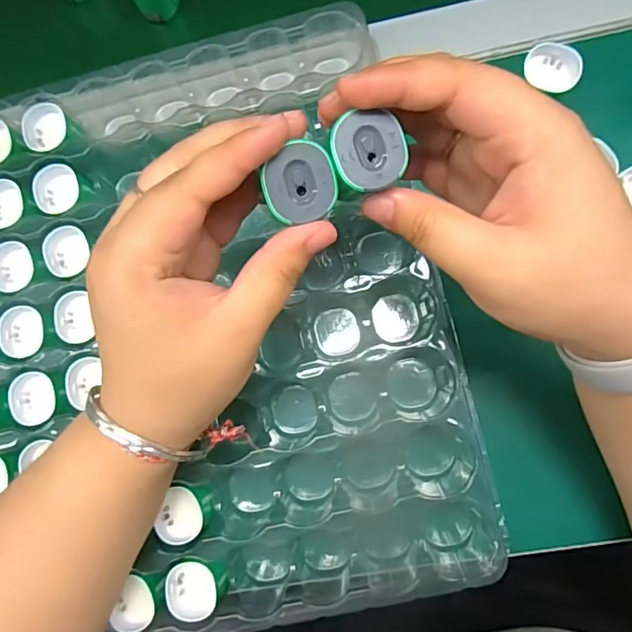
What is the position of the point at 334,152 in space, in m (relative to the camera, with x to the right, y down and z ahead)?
(0.006, -0.059, 0.180)

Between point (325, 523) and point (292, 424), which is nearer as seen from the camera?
point (325, 523)

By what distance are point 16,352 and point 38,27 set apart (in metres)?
1.420

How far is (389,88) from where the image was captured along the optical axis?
0.168m

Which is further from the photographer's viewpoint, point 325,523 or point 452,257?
point 325,523

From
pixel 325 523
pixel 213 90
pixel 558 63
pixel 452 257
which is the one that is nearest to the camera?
pixel 452 257

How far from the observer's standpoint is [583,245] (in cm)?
17.0

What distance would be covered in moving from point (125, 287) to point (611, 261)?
0.543 feet

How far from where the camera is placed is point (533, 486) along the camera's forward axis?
12.08 inches

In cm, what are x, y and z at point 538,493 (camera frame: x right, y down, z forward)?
(13.4, 10.7, 30.5)

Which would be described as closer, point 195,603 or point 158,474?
point 158,474

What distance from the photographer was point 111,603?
0.243 m

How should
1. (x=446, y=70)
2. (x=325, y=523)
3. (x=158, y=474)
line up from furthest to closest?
1. (x=325, y=523)
2. (x=158, y=474)
3. (x=446, y=70)

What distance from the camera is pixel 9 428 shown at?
28.1cm

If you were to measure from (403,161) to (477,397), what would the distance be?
187 millimetres

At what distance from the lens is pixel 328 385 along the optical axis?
308mm

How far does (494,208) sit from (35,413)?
0.899ft

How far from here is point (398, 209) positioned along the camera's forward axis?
19.4 cm

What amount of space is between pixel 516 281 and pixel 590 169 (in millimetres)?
43

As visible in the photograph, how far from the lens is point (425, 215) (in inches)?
7.48

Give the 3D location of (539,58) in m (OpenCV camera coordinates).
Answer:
(0.128, -0.149, 0.292)

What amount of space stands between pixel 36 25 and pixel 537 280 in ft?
5.275

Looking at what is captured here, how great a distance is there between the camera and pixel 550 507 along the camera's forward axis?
302 mm
